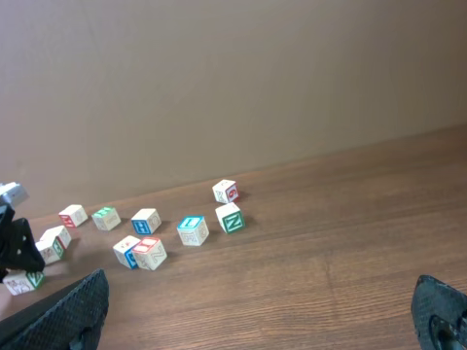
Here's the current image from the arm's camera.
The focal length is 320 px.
In the left-right direction, the airplane cube near column 193, row 231 is displaced from the claw by 95 mm to the left.
The gripper's remaining advance to be level with the airplane cube near column 193, row 231 is 291 mm.
